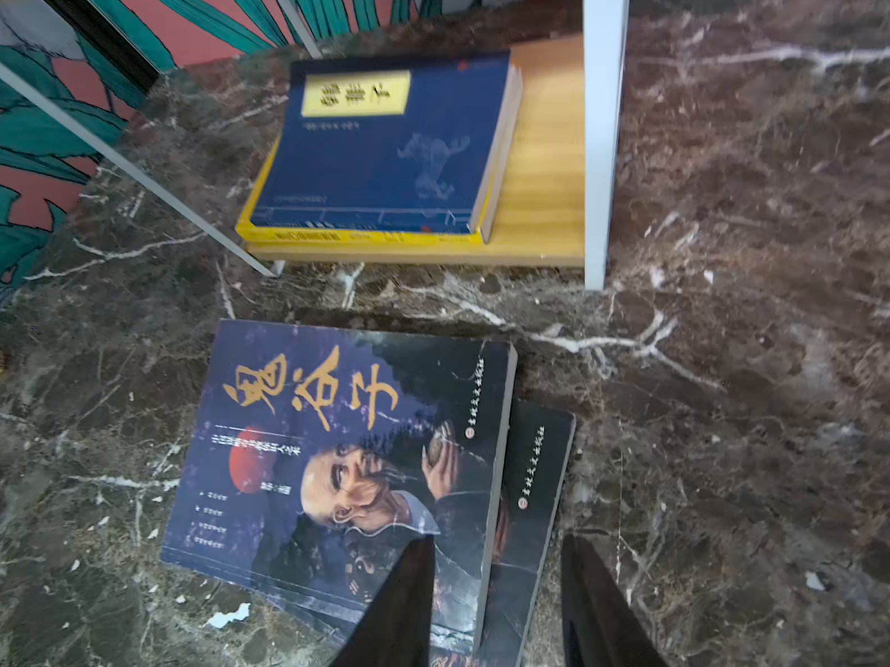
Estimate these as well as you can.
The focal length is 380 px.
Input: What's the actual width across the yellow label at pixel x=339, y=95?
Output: 0.032 metres
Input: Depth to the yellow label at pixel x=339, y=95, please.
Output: 0.294 metres
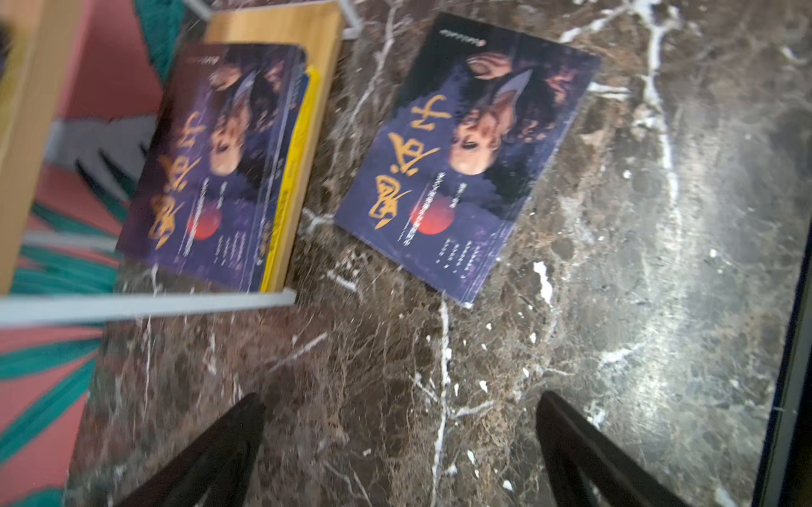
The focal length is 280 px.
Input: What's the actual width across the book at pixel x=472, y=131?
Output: 0.144 metres
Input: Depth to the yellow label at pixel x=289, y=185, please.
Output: 0.274 metres
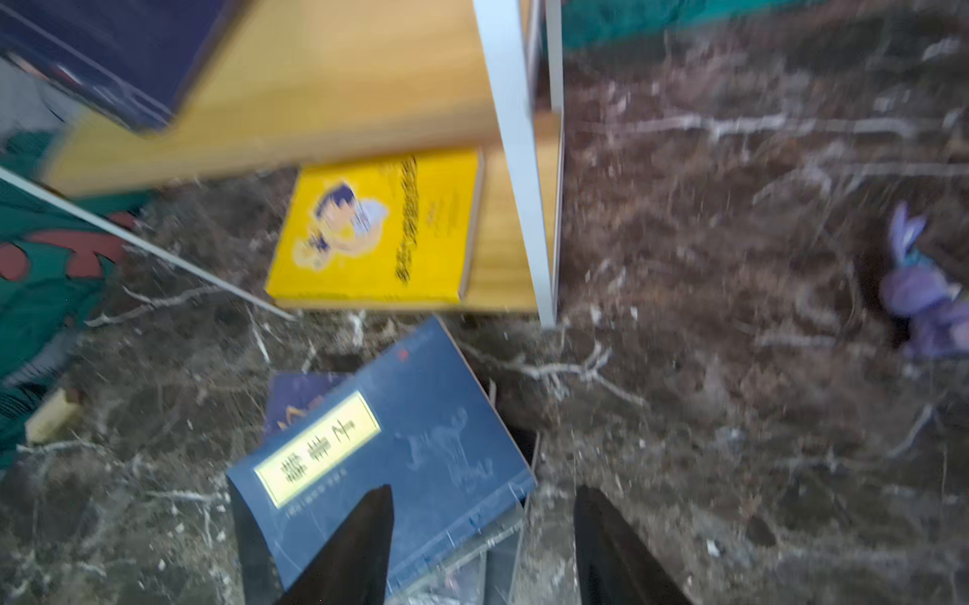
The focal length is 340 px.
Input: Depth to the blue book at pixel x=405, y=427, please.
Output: 0.246 metres
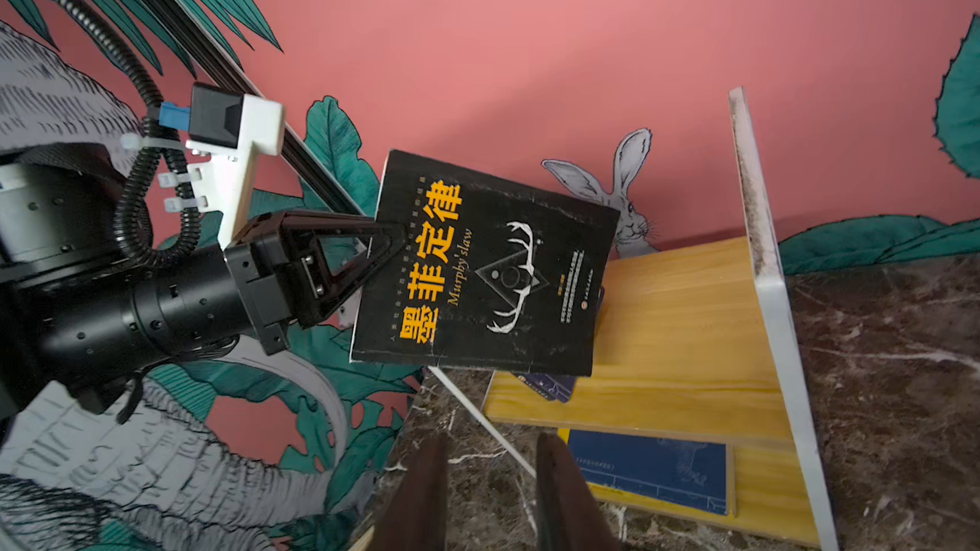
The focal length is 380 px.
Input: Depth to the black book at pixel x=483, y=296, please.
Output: 0.306 metres
